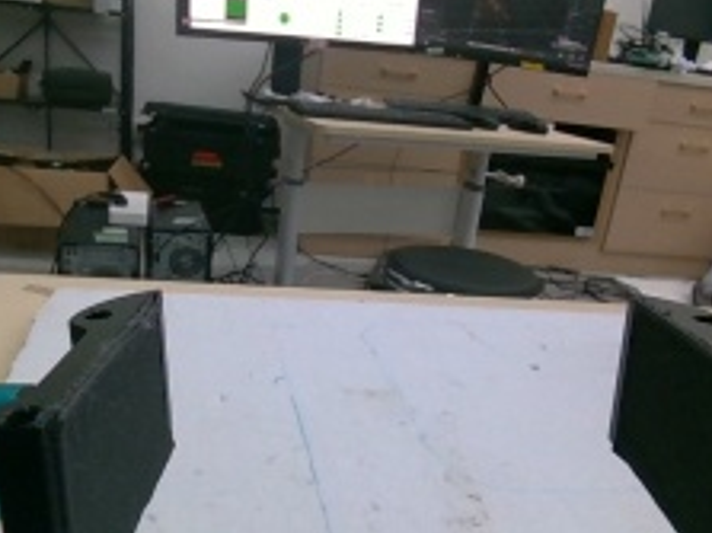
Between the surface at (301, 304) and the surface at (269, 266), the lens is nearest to the surface at (301, 304).
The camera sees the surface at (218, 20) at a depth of 1.6 m.
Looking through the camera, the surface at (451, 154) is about 2.7 m away.
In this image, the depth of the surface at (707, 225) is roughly 3.0 m.
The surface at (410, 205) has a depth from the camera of 2.4 m.
